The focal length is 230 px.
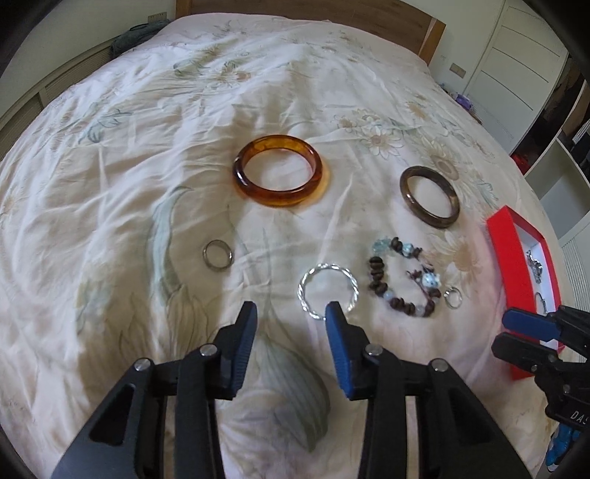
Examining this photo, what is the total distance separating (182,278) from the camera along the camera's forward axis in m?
0.126

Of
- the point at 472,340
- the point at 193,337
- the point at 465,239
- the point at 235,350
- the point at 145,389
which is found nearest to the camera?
the point at 145,389

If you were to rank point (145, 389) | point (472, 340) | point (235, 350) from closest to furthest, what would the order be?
point (145, 389)
point (235, 350)
point (472, 340)

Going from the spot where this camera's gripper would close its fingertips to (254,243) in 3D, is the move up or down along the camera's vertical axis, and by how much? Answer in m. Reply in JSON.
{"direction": "up", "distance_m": 0.038}

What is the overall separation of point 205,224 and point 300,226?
6.9cm

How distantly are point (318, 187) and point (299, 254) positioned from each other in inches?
2.55

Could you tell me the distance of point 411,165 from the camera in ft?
0.743

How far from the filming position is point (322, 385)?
0.117 m

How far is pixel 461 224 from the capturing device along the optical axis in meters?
0.202

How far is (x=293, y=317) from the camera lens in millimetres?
137

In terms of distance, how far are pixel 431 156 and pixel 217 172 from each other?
0.288m

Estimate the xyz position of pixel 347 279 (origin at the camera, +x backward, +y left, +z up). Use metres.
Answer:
(-0.155, -0.039, -0.022)

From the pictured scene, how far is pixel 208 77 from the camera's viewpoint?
0.280 metres

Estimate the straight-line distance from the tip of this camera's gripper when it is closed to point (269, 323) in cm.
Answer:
1.8

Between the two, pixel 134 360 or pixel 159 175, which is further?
pixel 159 175

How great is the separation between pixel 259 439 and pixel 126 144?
269 millimetres

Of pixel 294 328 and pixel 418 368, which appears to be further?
pixel 294 328

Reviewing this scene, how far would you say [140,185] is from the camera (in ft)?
0.463

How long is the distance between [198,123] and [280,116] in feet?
0.294

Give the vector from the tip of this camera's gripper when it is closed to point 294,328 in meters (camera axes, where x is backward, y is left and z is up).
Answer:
(-0.003, -0.002, -0.015)

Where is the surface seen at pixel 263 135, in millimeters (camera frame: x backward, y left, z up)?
(-201, 28, 111)

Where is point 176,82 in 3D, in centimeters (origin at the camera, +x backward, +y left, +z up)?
(-24.7, 17.9, 25.7)

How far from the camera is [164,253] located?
12.5cm

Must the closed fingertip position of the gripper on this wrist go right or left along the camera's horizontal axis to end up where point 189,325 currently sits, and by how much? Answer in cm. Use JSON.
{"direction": "left", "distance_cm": 6.1}

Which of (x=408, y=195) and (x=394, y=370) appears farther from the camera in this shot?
(x=408, y=195)

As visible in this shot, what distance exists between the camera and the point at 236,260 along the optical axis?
0.491 ft

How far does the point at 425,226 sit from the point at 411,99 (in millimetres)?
418
